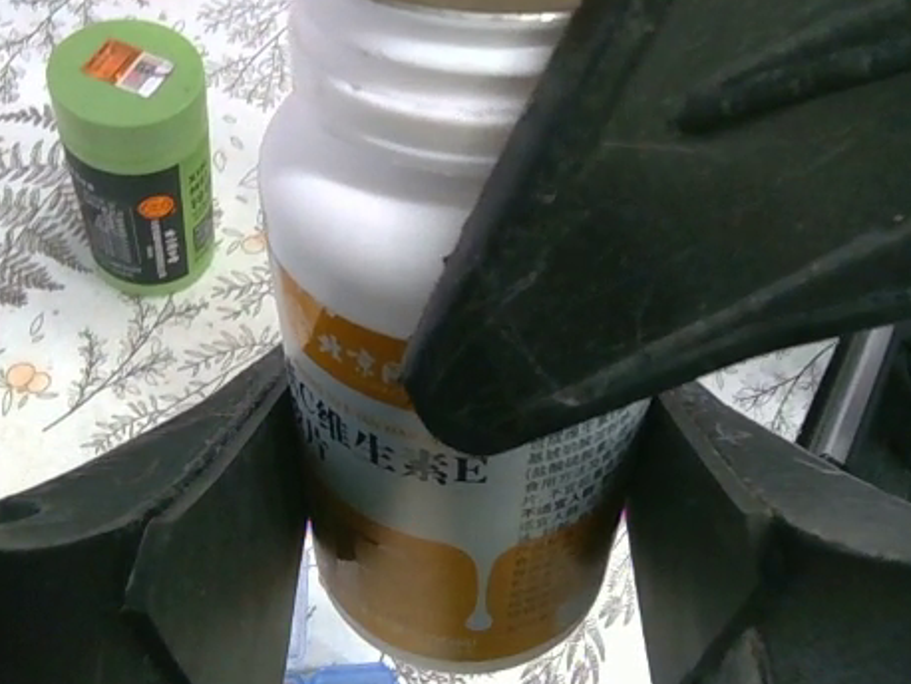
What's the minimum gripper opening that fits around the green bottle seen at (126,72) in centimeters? 4.5 cm.
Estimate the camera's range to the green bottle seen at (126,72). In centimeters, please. 28.0 cm.
